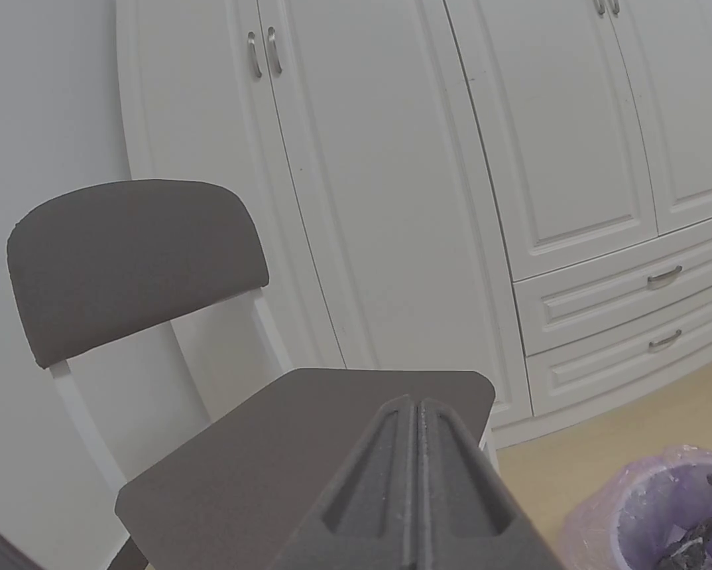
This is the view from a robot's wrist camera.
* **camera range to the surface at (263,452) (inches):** 16
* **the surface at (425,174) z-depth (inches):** 26
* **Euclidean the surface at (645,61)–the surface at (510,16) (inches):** 14
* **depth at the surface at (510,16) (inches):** 21
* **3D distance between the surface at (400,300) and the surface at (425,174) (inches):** 11
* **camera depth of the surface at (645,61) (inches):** 20
